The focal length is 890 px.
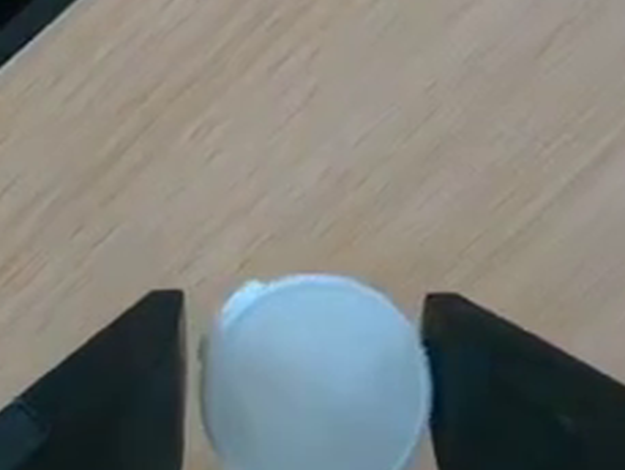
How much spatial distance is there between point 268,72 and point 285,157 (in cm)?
1.6

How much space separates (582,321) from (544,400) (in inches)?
3.73

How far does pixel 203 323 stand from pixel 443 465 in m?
0.068

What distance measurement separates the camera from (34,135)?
158mm

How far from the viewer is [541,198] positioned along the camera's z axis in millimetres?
168

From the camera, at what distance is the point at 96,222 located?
0.159 metres

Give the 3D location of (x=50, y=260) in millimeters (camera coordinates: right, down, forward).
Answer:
(-48, 5, 158)

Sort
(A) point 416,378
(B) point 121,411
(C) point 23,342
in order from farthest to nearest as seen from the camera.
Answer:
(C) point 23,342 > (A) point 416,378 > (B) point 121,411

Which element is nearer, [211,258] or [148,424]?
[148,424]

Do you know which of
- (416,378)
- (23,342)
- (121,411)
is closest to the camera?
(121,411)

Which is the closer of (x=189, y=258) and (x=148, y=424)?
(x=148, y=424)

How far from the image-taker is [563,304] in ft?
0.552

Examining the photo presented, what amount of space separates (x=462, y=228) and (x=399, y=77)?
0.030 m

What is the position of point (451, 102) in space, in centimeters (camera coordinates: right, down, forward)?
(2.5, -2.5, 16.6)

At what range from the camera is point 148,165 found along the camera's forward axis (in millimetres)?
160

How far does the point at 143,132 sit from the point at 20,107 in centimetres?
2.3

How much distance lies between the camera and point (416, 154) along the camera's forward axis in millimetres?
166

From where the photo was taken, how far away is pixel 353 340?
100mm

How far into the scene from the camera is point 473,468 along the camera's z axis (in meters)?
0.092

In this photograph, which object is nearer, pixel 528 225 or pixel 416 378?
pixel 416 378

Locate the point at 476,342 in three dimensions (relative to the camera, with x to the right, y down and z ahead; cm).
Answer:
(1.6, 1.1, 9.2)

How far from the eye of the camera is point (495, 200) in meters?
0.167
